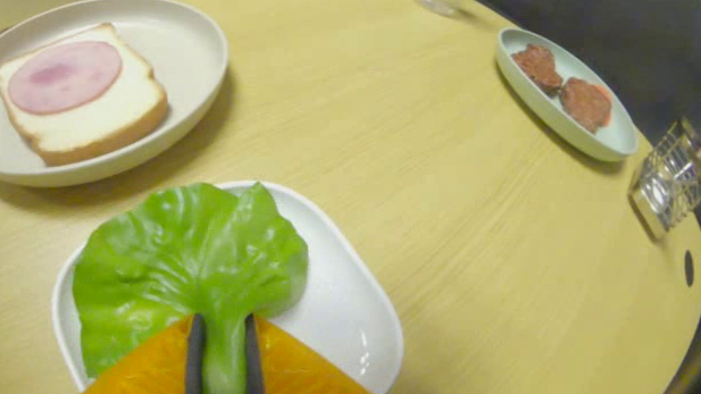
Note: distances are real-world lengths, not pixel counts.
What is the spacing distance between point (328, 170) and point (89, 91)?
16.4 centimetres

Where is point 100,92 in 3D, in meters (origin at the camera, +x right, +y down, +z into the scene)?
(-0.148, -0.075, 0.180)

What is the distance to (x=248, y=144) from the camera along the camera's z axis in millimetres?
230

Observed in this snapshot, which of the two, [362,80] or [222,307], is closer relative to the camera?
[222,307]

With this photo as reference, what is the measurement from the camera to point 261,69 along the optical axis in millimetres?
275

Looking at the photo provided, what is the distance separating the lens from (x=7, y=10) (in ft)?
0.624

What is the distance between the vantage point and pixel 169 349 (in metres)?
0.107

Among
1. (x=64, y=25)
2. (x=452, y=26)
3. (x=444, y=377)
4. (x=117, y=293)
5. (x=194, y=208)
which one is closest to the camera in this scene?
(x=117, y=293)

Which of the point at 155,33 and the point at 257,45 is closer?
the point at 155,33

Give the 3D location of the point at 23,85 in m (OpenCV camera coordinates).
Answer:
(-0.207, -0.086, 0.163)

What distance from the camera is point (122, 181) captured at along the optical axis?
183 millimetres

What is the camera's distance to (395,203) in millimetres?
236

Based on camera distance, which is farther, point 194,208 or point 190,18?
point 190,18

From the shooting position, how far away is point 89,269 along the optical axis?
0.423 feet

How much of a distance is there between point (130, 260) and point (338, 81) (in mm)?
225

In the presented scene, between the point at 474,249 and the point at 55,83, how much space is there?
11.80 inches

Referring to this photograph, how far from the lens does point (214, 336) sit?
128mm

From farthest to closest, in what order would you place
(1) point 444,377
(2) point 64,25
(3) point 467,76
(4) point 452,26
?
1. (4) point 452,26
2. (3) point 467,76
3. (2) point 64,25
4. (1) point 444,377

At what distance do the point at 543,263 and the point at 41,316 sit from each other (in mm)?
311

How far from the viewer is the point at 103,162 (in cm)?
15.2

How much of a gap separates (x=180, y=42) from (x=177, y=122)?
120 mm

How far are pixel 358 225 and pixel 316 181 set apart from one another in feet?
0.134

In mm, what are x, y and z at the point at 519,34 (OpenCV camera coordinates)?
(236, -222, 398)
